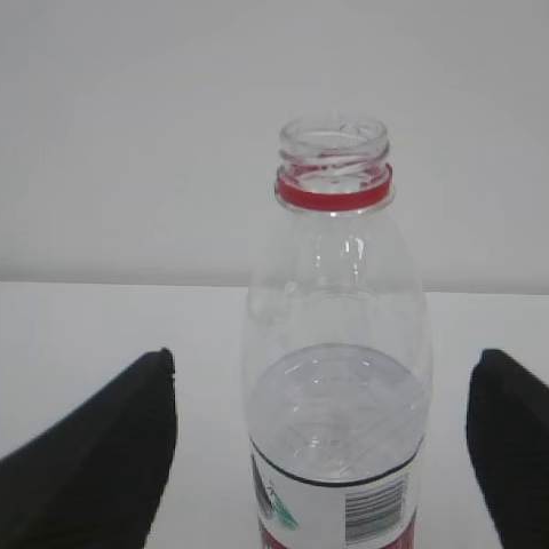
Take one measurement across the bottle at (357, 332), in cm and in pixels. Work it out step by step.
Real size ~ 13.9 cm
Edge pixels: (244, 332), (428, 332)
Size in pixels = 428 - 244 = 184 px
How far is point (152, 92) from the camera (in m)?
0.409
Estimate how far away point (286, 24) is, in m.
0.380
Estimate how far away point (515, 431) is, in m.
0.094
